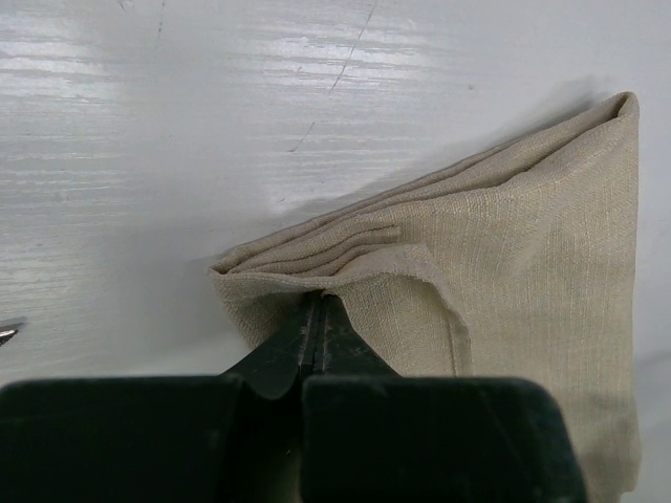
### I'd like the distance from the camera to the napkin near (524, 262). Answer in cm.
17.5 cm

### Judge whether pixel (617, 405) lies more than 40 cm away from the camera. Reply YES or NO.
NO

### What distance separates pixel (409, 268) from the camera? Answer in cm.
14.5 cm

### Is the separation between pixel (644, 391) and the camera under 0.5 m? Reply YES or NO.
YES

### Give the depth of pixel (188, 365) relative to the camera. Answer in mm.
149 mm

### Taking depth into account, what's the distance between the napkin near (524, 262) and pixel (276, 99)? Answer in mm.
122 mm

